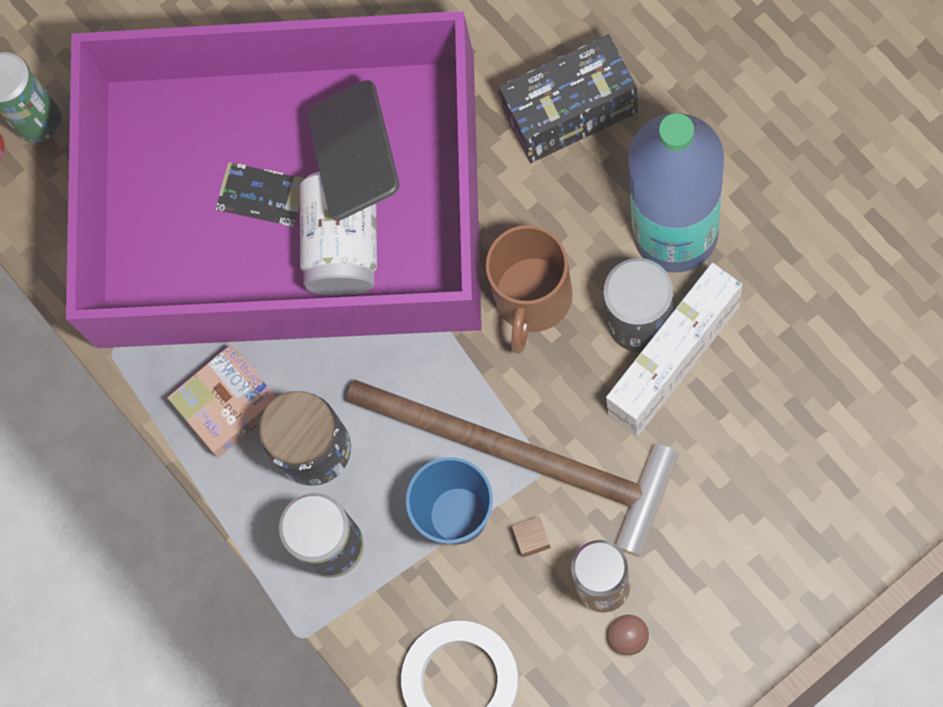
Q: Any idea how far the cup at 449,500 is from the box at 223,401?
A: Best guess: 0.8 feet.
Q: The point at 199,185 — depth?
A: 7.6 feet, roughly.
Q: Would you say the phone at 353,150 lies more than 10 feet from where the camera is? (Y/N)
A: N
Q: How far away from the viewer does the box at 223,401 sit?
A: Depth: 7.3 feet.
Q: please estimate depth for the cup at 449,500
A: Estimated at 7.2 feet.
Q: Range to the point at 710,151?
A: Close to 6.6 feet.
